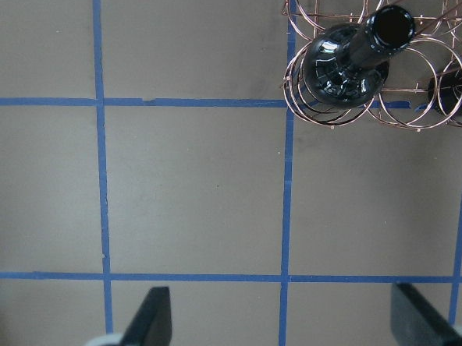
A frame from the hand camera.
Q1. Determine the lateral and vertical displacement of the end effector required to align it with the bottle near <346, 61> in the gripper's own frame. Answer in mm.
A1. 58 millimeters to the right; 121 millimeters up

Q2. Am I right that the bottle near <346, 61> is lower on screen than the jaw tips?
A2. no

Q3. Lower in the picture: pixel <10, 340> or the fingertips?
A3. pixel <10, 340>

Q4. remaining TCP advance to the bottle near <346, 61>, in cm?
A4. 12.1 centimeters

